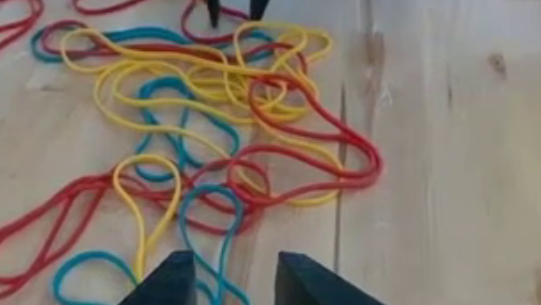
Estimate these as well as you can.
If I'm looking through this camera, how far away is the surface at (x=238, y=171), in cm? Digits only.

27.8

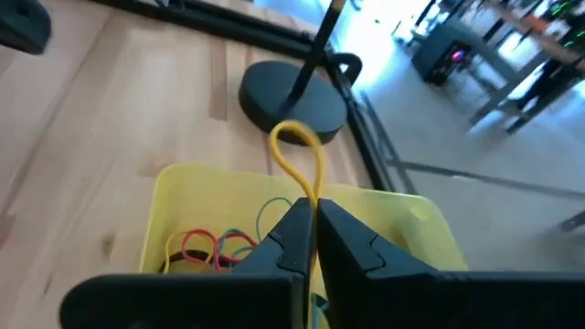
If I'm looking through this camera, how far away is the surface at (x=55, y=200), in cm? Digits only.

22.8

